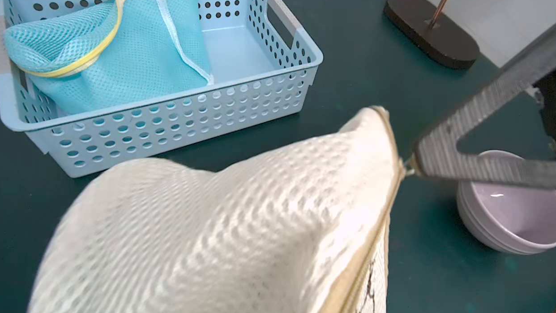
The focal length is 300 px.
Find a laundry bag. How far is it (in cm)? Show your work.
Pixel: (117, 52)
Opposite edges: (4, 38), (198, 5)
Span in pixels = sqrt((198 - 4)^2 + (38 - 5)^2) = 197 px
Real span ≈ 19.7 cm
Distance = focal length * real span / span in pixels = 300 * 19.7 / 197 = 30.0 cm
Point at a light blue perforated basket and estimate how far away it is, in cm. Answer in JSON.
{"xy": [81, 140], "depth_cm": 26.3}
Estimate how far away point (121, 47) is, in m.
0.301
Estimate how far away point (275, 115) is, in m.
0.386
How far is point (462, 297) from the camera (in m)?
0.319
